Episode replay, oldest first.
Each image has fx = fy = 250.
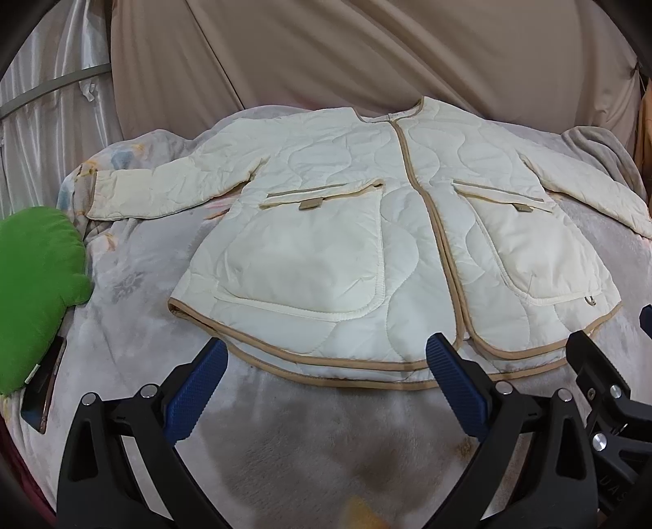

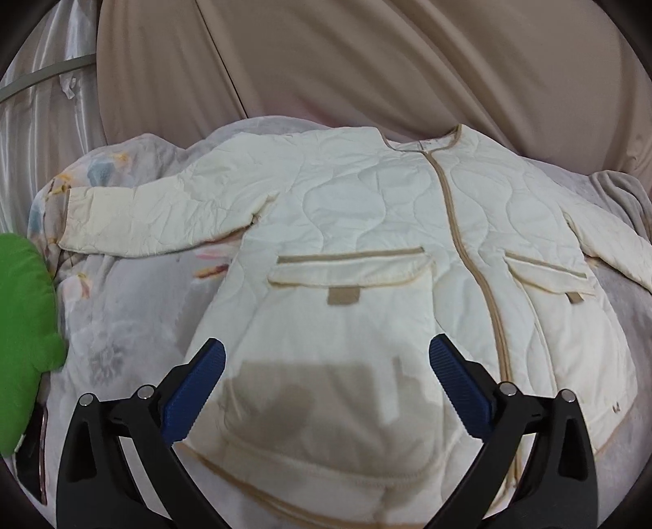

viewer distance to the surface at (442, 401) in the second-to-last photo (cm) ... 13.4
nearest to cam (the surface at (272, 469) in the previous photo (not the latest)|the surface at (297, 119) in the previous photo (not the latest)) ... surface at (272, 469) in the previous photo (not the latest)
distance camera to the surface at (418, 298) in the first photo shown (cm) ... 17.3
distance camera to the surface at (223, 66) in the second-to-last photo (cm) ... 42.4
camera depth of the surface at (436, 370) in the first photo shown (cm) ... 9.6
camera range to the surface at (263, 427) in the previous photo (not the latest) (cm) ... 13.7
